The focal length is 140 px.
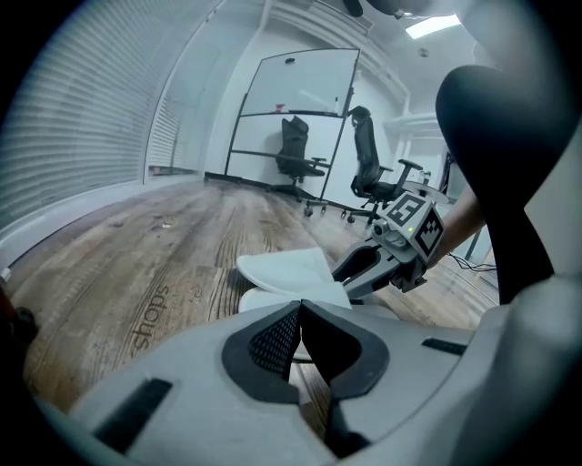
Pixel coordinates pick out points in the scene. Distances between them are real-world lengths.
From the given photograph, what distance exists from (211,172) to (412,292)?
2254 millimetres

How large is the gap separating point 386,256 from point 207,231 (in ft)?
1.357

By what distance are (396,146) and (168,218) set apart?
364.8 cm

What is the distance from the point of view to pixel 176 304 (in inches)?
5.50

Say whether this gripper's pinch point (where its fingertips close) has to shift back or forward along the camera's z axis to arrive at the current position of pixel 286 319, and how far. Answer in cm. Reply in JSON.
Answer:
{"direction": "back", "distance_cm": 2.7}

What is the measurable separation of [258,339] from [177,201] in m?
0.670

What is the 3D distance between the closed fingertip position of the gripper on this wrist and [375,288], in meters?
0.142

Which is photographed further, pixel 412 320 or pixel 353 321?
pixel 412 320

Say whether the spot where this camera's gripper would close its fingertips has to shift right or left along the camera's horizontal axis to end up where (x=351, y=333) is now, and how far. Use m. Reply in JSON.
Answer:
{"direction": "right", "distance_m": 0.021}

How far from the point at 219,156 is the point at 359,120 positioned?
67.49 inches

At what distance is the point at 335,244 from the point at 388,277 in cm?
35.5

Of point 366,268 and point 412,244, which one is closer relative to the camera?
point 412,244

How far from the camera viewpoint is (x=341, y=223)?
1024 mm

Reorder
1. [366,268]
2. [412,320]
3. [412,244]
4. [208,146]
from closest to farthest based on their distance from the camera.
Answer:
1. [412,244]
2. [366,268]
3. [412,320]
4. [208,146]

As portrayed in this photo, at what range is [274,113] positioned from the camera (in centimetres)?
109.3

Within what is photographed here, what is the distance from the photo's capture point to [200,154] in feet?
3.772

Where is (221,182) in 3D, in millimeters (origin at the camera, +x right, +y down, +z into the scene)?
(-871, -622, 1458)

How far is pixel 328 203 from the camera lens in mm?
2409

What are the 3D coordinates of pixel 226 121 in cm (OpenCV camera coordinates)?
(-87.3, -145.6, 136.1)

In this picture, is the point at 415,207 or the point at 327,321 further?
the point at 415,207

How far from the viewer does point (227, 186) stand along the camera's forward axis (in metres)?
1.267

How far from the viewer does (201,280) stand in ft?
0.638

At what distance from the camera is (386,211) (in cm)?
21.8

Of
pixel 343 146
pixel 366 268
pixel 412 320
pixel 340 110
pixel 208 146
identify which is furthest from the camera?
pixel 343 146

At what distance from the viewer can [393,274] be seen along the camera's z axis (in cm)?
18.7

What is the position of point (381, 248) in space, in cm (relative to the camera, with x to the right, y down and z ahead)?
(14.5, 2.2, 20.9)

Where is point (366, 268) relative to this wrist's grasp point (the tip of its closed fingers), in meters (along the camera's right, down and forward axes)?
(0.102, -0.001, 0.086)
